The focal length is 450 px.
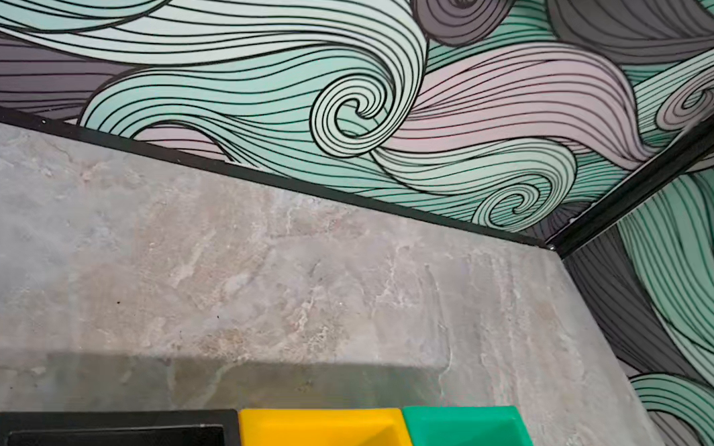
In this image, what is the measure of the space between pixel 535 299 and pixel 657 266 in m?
0.21

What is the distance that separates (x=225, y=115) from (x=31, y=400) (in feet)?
1.05

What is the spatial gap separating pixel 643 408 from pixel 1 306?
750mm

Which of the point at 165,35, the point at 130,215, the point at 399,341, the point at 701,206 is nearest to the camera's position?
the point at 130,215

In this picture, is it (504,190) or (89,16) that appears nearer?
(89,16)

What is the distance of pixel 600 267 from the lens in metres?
0.80

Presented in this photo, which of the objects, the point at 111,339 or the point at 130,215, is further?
the point at 130,215

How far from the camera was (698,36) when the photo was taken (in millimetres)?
607

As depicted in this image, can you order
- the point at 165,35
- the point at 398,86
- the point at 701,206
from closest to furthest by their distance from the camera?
1. the point at 165,35
2. the point at 398,86
3. the point at 701,206

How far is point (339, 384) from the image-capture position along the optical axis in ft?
1.27

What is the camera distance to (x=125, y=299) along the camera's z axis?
32.3cm

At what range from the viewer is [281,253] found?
0.45 metres

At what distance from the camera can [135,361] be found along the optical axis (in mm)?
298

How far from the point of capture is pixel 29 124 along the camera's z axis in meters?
0.39

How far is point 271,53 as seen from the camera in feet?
1.50

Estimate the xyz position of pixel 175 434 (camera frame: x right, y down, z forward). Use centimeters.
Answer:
(-9.6, 10.5, 21.7)

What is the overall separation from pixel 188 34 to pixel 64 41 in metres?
0.11

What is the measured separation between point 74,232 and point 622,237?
0.78m

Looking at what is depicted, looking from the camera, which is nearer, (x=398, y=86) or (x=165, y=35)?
(x=165, y=35)

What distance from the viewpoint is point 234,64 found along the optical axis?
450mm

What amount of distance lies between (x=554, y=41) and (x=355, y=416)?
1.477 feet

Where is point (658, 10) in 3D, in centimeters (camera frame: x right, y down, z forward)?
(31.0, -20.2, 56.5)

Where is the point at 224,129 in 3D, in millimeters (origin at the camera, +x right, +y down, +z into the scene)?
(-147, -93, 493)
